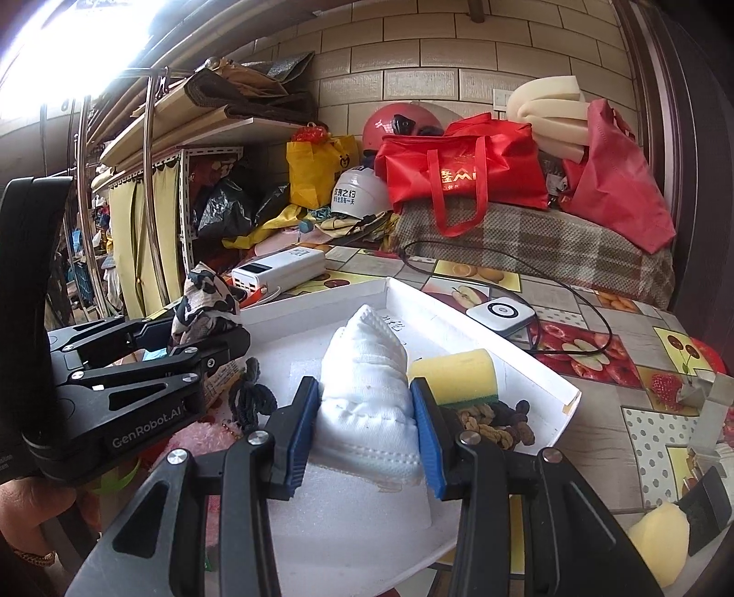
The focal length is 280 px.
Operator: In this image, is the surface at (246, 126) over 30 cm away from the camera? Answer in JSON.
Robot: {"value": true}
